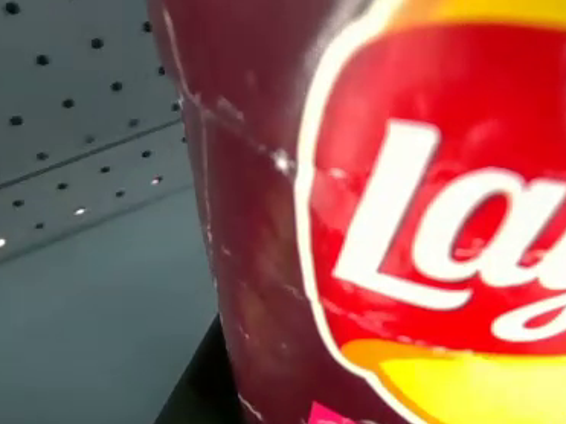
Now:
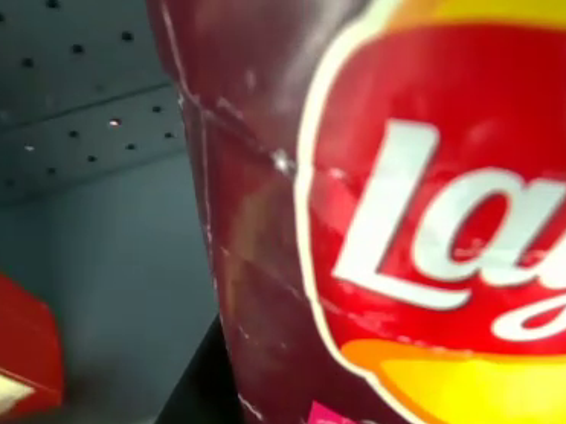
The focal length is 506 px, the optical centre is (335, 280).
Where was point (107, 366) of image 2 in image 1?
out of view
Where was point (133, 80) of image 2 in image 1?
out of view
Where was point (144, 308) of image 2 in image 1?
out of view
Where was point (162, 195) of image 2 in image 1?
[31, 295]
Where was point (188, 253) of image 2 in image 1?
[62, 359]
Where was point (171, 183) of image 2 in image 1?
[41, 280]
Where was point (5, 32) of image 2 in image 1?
out of view
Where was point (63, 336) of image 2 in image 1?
out of view
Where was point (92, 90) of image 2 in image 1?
out of view
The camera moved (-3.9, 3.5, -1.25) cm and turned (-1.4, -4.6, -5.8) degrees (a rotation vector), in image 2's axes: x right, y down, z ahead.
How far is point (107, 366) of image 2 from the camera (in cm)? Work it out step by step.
In image 1: out of view, so can't triangulate
Depth ≈ 25.2 cm
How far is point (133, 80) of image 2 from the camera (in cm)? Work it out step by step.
In image 1: out of view, so can't triangulate
Depth ≈ 25.0 cm
